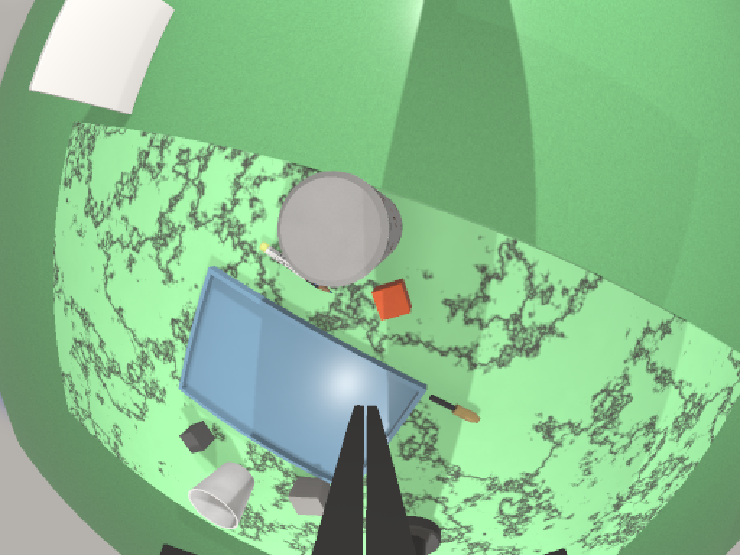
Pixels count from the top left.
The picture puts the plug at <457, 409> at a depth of 29.6 centimetres.
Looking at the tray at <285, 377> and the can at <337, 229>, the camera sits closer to the can.
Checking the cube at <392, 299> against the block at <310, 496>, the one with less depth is the cube.
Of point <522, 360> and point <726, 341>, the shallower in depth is point <522, 360>.
